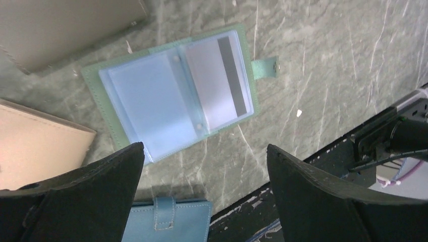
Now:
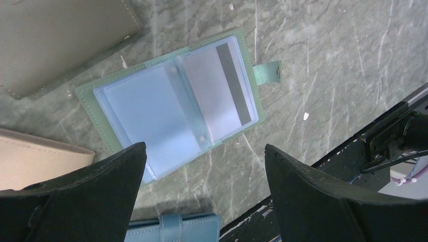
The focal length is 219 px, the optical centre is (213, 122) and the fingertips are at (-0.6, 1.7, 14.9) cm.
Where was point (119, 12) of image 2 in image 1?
out of view
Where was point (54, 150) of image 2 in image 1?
[59, 125]
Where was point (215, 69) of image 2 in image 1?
[215, 61]
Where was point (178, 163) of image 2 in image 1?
[175, 148]
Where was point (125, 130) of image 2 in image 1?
[127, 113]
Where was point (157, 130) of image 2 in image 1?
[157, 115]
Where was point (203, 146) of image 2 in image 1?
[199, 134]
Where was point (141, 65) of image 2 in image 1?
[145, 52]
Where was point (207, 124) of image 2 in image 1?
[204, 113]
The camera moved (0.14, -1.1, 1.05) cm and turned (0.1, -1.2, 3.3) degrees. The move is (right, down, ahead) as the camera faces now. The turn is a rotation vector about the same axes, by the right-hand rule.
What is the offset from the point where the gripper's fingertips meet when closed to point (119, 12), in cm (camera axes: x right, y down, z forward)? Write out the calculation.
In image 1: out of view, so can't triangulate
Depth ≈ 16.0 cm
Right of the camera = (x - centre x) · depth / focal length = (119 - 213) · 16.0 / 219 = -6.9 cm
Down from the camera = (y - centre y) · depth / focal length = (12 - 122) · 16.0 / 219 = -8.0 cm
Offset = (right, down, depth) - fingertips = (-6.9, -8.0, 16.0) - (-0.6, 1.7, 14.9) = (-6.3, -9.7, 1.1) cm
Would the fingertips close on that exact spot? no
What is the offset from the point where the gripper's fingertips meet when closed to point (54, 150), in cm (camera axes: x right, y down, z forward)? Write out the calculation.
In image 1: (59, 125)
Lens distortion: small
With the camera's turn undone = (59, 125) rotated by (-0.1, 1.2, -3.3) degrees = (66, 134)
Disparity in y = 134 - 150 = -16 px
Pixels from centre = 134 - 122 = 12 px
Depth = (focal length · move down - pixels from centre · move ahead) / disparity = (219 · (-1.1) - 12 · 1.05) / (-16) = (-240.9 - 12.6) / (-16) = -253.5 / (-16) = 15.8 cm
Right of the camera ≈ -11.6 cm
Down from the camera ≈ 2.1 cm
Offset = (right, down, depth) - fingertips = (-11.6, 2.1, 15.8) - (-0.6, 1.7, 14.9) = (-11.0, 0.4, 0.9) cm
Would the fingertips close on that exact spot? no
